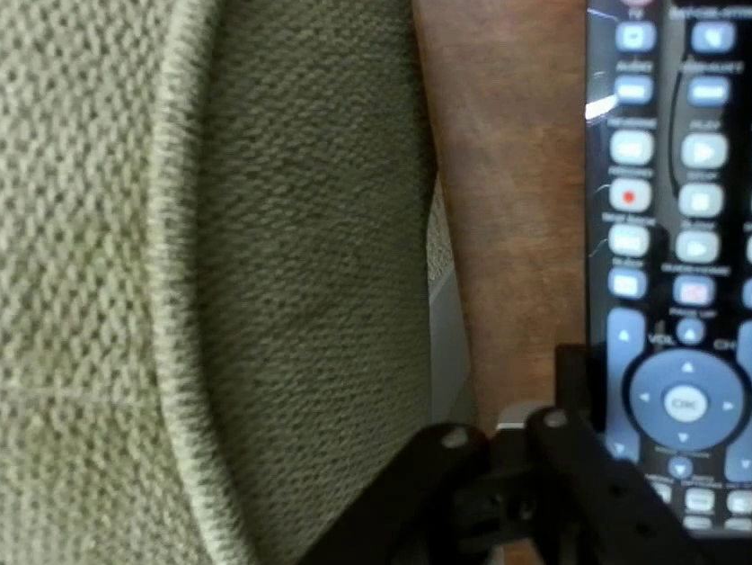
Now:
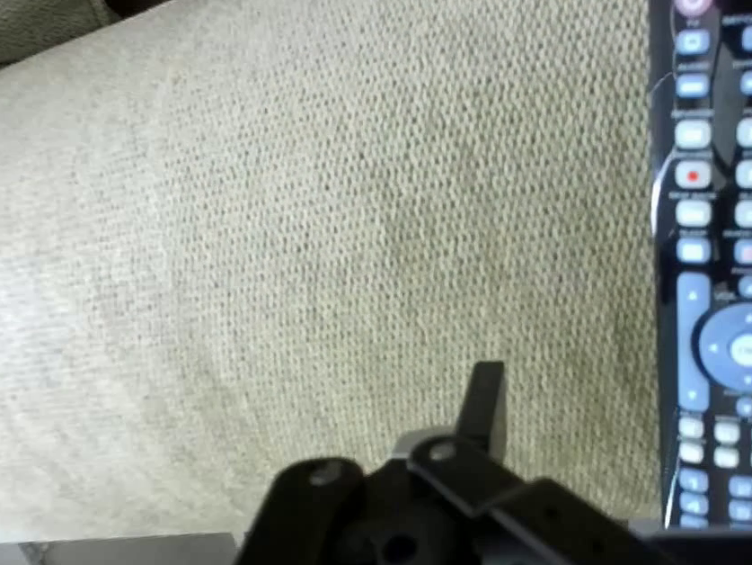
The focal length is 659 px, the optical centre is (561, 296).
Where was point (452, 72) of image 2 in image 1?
out of view
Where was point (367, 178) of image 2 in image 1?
out of view
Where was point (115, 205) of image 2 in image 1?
out of view
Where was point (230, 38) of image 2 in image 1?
out of view
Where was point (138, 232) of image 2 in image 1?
out of view
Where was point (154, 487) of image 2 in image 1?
out of view
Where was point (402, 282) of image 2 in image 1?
out of view
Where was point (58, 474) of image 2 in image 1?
out of view
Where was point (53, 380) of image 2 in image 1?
out of view
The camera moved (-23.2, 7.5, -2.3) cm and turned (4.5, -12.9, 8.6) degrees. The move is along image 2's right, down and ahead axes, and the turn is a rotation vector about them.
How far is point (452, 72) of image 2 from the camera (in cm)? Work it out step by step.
In image 1: out of view, so can't triangulate
Estimated depth: about 21.2 cm
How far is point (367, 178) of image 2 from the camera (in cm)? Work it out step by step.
In image 1: out of view, so can't triangulate
Estimated depth: about 22.1 cm
